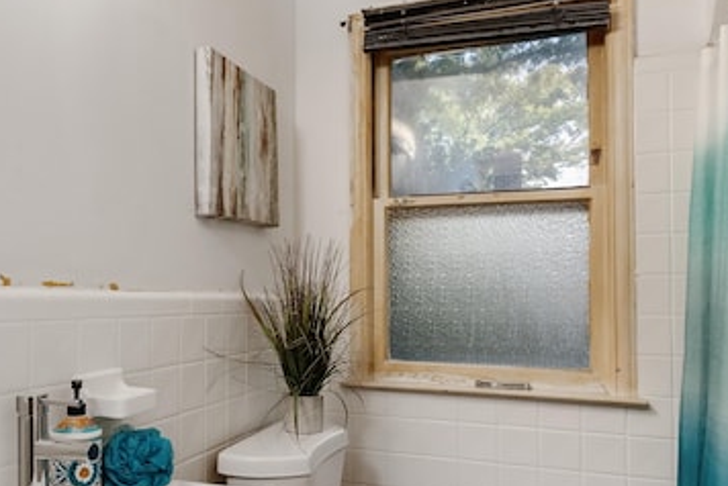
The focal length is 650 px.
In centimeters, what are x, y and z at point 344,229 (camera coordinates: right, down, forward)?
(-7, -4, 214)

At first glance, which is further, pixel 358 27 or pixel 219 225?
pixel 358 27

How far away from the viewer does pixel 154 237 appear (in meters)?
1.37

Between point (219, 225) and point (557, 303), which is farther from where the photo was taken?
point (557, 303)

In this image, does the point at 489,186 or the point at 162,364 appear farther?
the point at 489,186

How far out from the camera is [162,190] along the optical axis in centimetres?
142

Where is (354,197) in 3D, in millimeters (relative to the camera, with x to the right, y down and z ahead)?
(-39, -142, 2137)

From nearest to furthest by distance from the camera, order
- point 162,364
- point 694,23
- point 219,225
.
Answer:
point 162,364 → point 219,225 → point 694,23

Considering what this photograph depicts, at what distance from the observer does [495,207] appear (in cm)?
211

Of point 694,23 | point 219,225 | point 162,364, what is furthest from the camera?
point 694,23

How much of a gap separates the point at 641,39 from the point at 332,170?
93cm

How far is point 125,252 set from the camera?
1.26 meters

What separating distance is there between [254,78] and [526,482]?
4.57 ft

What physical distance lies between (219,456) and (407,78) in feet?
4.53

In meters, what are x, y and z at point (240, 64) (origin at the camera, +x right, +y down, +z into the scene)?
(-0.35, -0.49, 1.83)

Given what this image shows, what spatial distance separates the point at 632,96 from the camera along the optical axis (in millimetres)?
1960

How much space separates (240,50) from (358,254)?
0.72 m

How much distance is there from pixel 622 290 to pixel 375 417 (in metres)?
0.79

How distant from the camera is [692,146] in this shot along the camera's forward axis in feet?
6.21

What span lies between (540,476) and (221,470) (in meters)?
0.95

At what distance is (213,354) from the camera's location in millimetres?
1528

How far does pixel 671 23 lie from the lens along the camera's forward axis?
77.6 inches

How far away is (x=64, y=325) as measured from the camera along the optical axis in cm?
103
